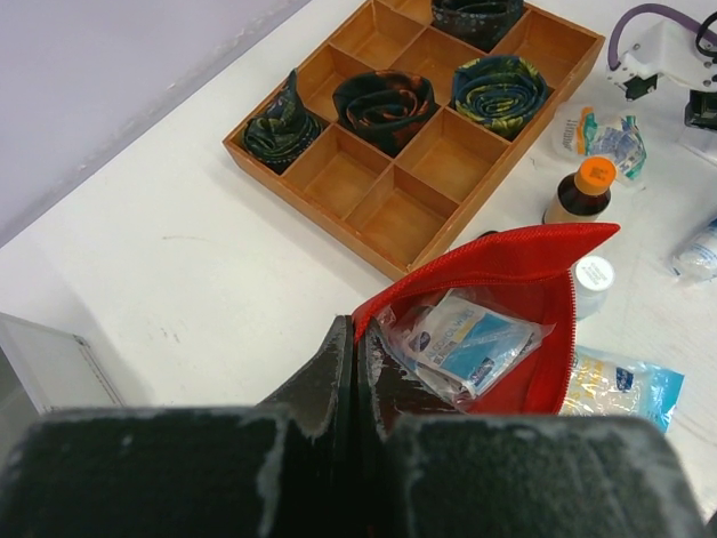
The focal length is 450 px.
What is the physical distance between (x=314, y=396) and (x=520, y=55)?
566mm

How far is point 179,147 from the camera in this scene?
55.2 centimetres

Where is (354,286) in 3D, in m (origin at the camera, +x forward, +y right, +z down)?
(0.456, -0.004, 0.017)

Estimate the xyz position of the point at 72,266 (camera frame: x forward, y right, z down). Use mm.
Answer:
(509, -328, -3)

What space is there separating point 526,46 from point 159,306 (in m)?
0.522

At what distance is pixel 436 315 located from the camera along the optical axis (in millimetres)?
212

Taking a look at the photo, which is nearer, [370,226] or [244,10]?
[370,226]

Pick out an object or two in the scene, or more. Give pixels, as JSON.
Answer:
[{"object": "red pouch", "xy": [505, 291]}]

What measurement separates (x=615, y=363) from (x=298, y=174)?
14.00 inches

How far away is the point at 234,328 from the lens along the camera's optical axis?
45.7cm

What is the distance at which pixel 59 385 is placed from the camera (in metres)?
0.371

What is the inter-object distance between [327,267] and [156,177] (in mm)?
249

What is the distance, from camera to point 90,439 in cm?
3.3

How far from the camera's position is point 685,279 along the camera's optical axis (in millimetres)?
412

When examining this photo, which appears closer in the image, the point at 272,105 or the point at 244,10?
the point at 272,105

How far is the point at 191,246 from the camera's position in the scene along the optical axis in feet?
1.639

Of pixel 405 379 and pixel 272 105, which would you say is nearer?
pixel 405 379

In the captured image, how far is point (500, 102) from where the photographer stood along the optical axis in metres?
0.465
